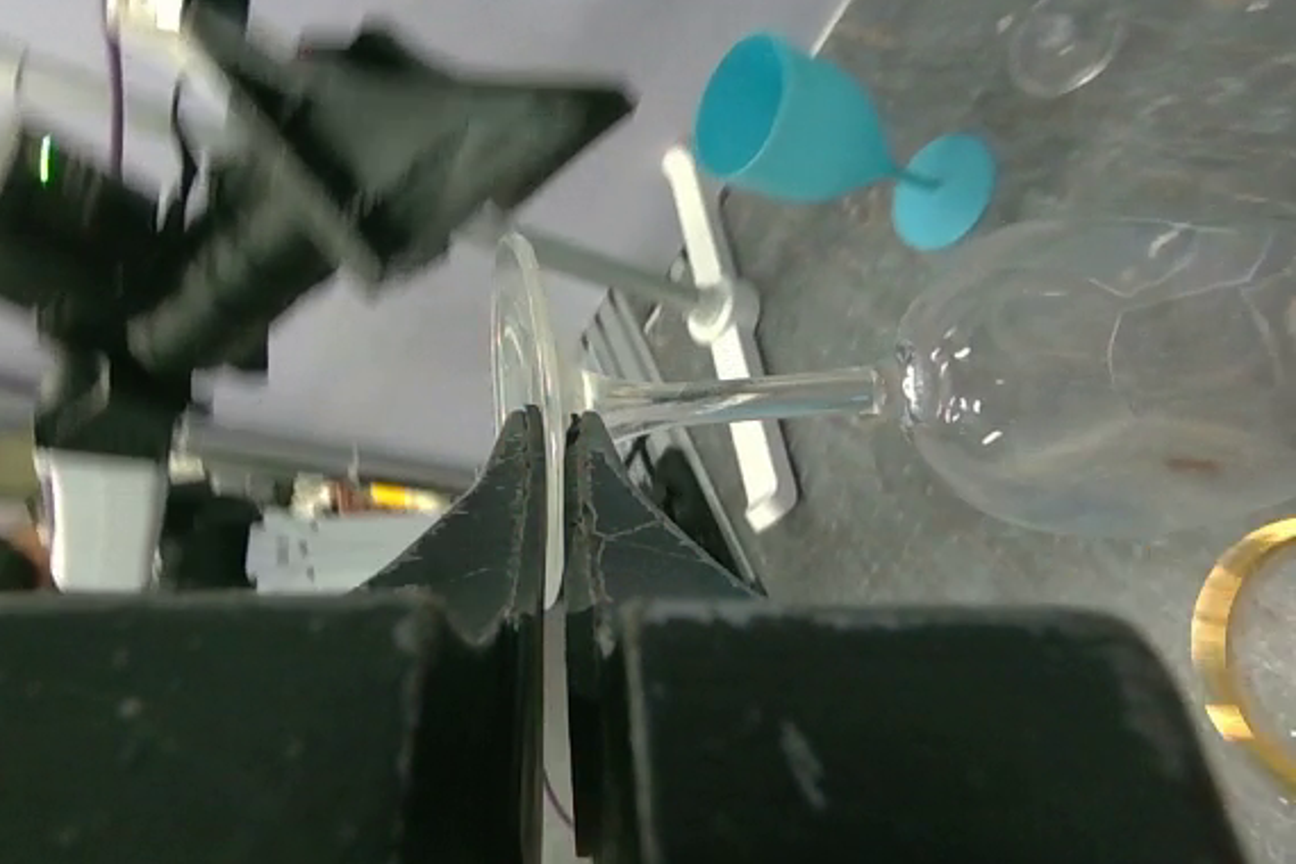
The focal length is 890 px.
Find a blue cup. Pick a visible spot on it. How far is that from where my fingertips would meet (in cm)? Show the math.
Where the fingertips would meet: pixel (557, 435), depth ~ 14.9 cm
Blue cup: pixel (787, 128), depth ~ 45.2 cm
Ahead = object depth - fingertip depth = 45.2 - 14.9 = 30.3 cm
Right of the fingertips ~ 11.4 cm
Down from the fingertips ~ -12.2 cm
Total distance = sqrt(ahead**2 + right**2 + down**2) = sqrt(30.3**2 + 11.4**2 + (-12.2)**2) = 34.6 cm
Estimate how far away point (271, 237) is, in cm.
32.4
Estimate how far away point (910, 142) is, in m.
0.59
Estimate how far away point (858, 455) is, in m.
0.57
